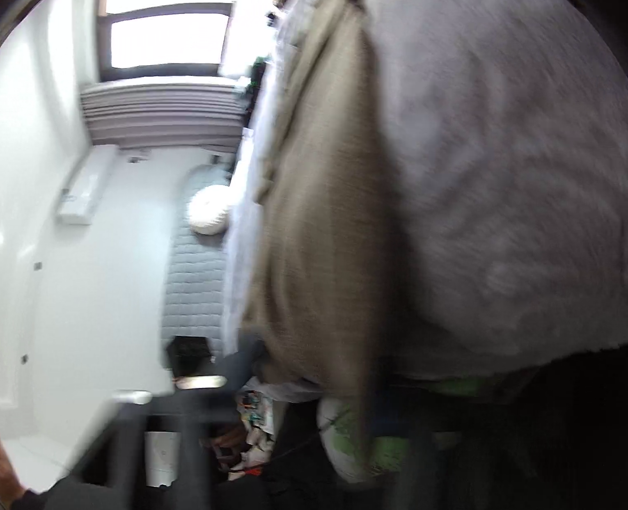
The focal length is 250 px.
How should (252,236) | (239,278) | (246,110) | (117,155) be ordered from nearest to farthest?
1. (252,236)
2. (239,278)
3. (246,110)
4. (117,155)

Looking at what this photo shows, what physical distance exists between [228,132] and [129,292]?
1717mm

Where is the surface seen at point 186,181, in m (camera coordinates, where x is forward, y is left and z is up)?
(1.881, 1.060, 0.630)

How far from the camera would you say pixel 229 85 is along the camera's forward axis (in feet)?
5.513

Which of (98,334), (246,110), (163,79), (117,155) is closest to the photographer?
(246,110)

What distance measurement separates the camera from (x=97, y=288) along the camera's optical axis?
4.589 feet

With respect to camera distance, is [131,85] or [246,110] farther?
[131,85]

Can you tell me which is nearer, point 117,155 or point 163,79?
point 163,79

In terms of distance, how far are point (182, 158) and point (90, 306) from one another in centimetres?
165.8

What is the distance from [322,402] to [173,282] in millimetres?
1446

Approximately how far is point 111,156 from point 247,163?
7.106 feet

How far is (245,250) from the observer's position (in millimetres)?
679

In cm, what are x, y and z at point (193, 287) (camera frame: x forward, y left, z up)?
(145.2, 75.8, -20.0)

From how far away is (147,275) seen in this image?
1.615 m

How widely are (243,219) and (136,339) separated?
4.572 ft

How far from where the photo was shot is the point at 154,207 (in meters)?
1.865

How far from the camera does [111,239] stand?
5.251 feet

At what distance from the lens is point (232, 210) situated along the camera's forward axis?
1516 mm

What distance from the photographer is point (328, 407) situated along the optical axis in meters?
0.322

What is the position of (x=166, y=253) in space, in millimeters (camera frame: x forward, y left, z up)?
(1746, 1149, 27)

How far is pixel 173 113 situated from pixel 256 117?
5.403 feet

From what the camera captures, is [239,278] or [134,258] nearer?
[239,278]

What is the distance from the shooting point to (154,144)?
2.081m
